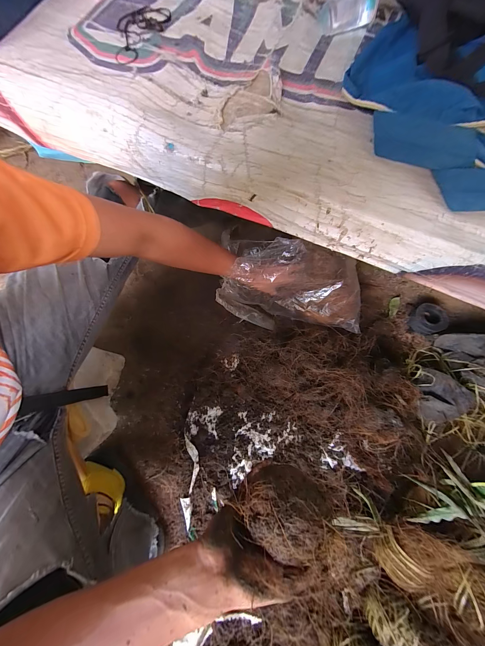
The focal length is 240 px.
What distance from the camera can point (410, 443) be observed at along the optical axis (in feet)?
1.955

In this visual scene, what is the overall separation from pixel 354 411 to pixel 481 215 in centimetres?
42.7

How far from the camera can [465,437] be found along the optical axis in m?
0.572

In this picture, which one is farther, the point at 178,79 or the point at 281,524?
the point at 178,79

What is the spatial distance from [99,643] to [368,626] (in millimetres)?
562

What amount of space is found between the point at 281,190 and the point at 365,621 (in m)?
0.824

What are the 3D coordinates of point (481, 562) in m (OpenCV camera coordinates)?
(0.392, 0.393, 0.400)

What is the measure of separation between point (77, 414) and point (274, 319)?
509 mm

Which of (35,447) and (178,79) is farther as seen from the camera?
(178,79)

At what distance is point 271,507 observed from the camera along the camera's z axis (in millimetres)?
245

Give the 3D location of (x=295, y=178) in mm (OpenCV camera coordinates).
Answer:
(84, -231, 388)

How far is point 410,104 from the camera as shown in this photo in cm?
36.5

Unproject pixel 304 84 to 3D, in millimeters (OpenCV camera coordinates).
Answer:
(112, -433, 441)

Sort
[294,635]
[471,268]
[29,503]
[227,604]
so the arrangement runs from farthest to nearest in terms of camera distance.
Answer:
[294,635]
[471,268]
[29,503]
[227,604]

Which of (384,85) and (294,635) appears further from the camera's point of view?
(294,635)

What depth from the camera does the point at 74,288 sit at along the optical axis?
1.489 ft

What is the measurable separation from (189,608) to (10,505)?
0.915 feet

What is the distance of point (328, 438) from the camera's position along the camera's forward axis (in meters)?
0.598

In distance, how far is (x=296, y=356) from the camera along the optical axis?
0.611 m

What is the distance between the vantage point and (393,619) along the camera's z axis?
1.493 feet

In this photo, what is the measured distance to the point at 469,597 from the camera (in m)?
0.400

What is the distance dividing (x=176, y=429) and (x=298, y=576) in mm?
442

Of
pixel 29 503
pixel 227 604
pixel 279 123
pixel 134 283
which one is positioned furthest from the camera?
pixel 134 283
